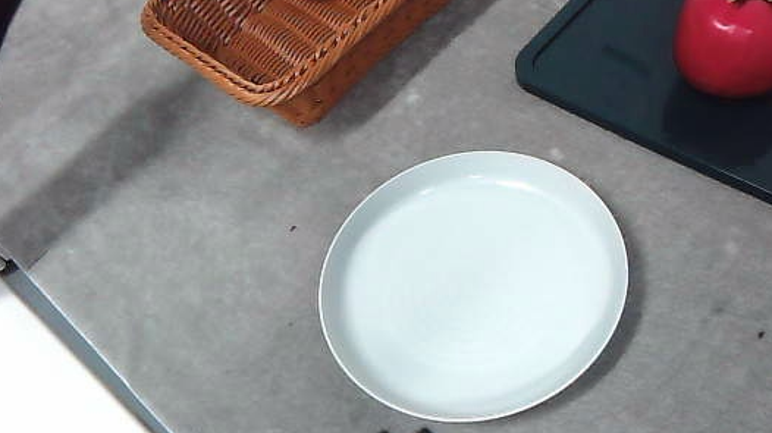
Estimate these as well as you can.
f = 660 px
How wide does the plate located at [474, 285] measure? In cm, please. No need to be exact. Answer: 18 cm
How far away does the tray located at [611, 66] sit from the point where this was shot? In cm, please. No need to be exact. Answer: Roughly 46 cm from the viewpoint.
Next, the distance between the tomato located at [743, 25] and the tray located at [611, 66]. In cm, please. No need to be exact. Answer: Roughly 10 cm.
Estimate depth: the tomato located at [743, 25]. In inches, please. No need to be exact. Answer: 15 in from the camera.
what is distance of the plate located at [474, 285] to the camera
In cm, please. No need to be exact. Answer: That's 41 cm.
